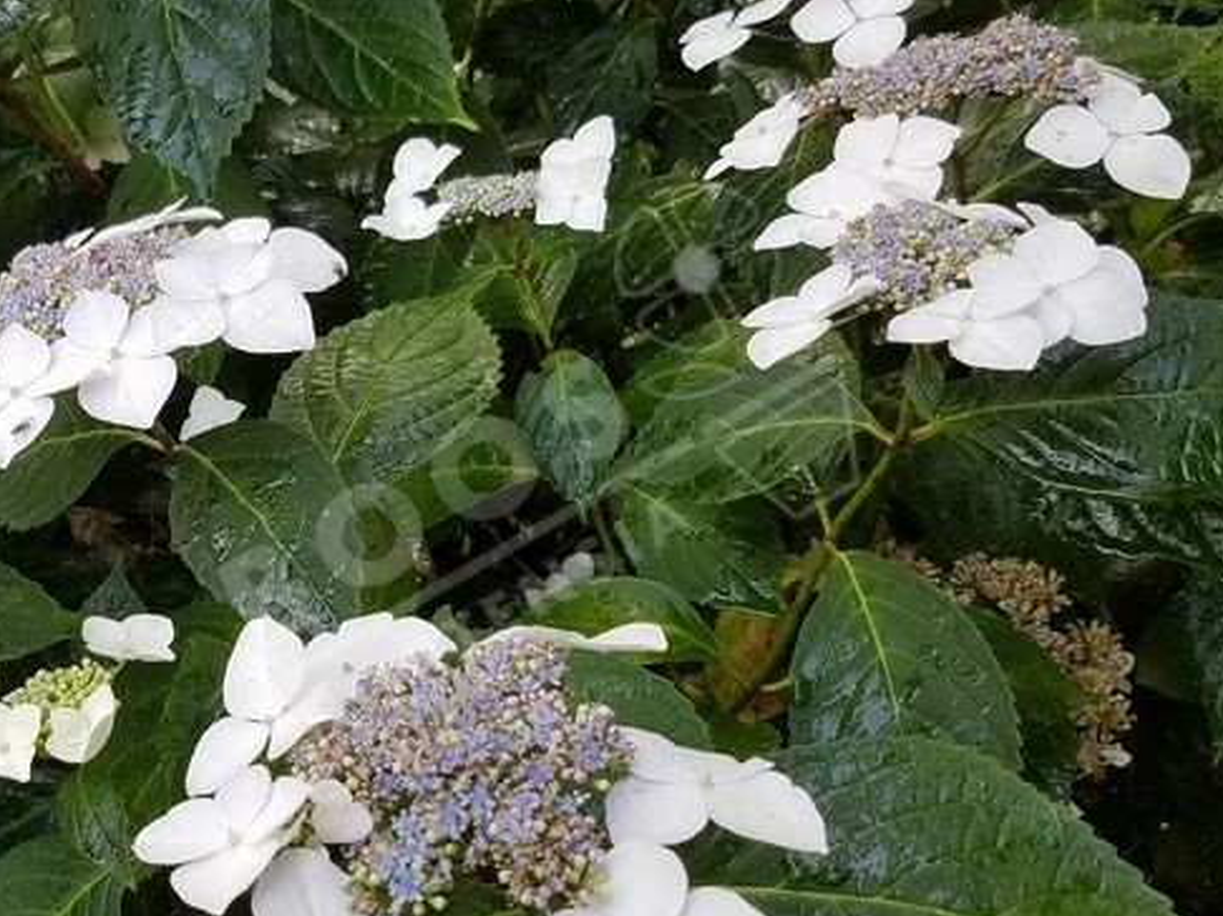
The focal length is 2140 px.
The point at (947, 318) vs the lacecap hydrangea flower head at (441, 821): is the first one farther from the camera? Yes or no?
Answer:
yes
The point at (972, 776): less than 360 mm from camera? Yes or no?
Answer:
no
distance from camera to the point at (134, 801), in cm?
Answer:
61.5 cm
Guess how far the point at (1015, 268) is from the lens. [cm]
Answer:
61.9 cm
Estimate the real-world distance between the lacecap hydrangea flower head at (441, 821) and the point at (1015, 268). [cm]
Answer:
24.3 cm
